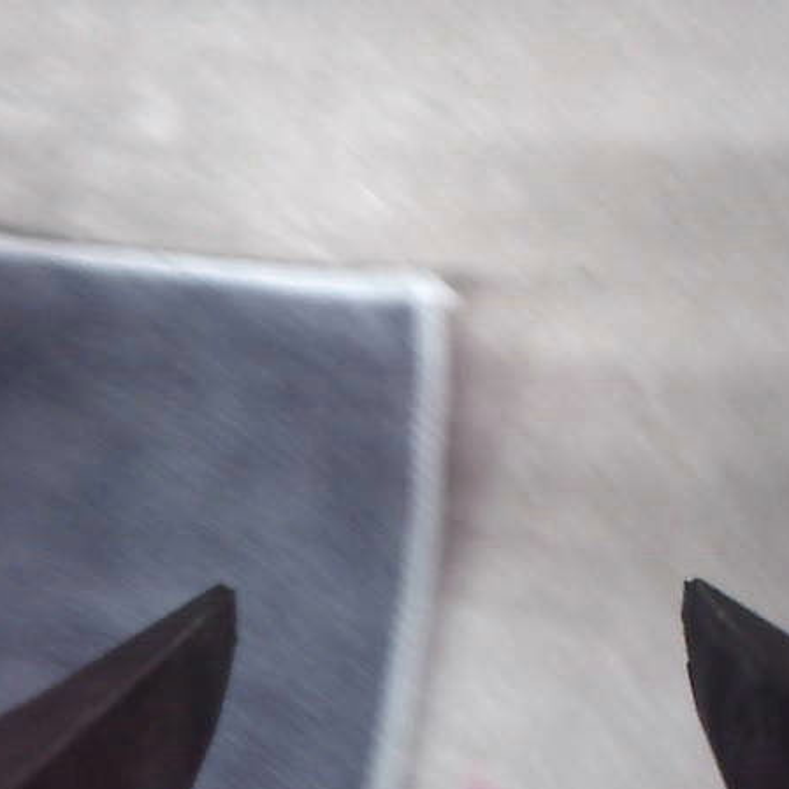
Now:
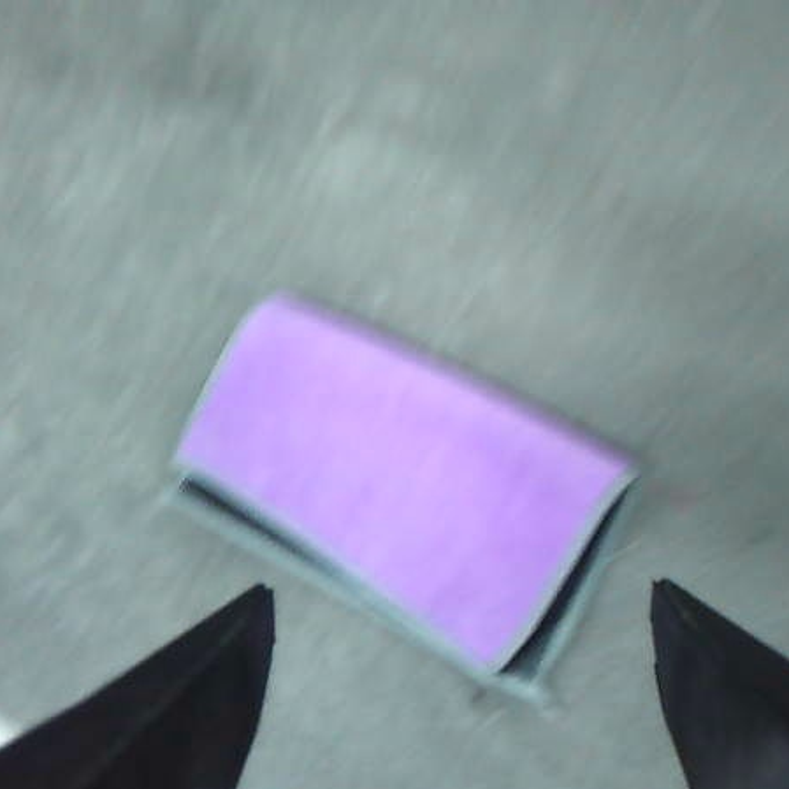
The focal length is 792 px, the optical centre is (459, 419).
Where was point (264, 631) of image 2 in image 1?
on the gripper
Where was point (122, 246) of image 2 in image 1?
out of view
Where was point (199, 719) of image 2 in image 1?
on the gripper
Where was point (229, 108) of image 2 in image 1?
out of view
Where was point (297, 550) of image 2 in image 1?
out of view
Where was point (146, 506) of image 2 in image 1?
out of view
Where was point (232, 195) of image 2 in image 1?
out of view
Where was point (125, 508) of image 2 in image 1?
out of view
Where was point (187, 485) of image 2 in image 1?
out of view
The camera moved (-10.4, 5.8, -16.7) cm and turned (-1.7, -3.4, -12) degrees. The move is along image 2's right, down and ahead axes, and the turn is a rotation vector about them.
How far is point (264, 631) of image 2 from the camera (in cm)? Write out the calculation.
Match in image 1: it moves with the camera, so can't triangulate
Estimated depth ≈ 11.8 cm
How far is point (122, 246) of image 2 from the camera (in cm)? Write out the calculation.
Match in image 1: out of view, so can't triangulate
Estimated depth ≈ 51.3 cm
